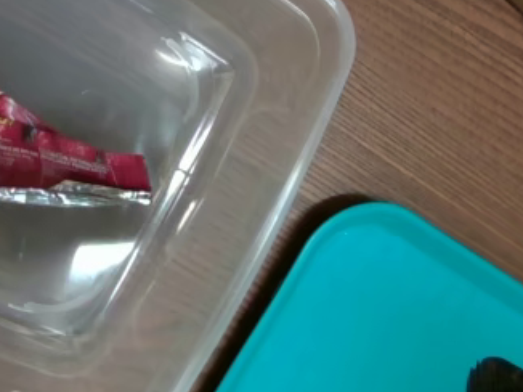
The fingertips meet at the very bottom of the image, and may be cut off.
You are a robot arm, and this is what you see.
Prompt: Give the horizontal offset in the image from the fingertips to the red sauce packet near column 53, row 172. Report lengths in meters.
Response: Left: 0.070 meters

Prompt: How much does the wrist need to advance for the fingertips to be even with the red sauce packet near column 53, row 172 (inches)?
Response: 5.1 inches

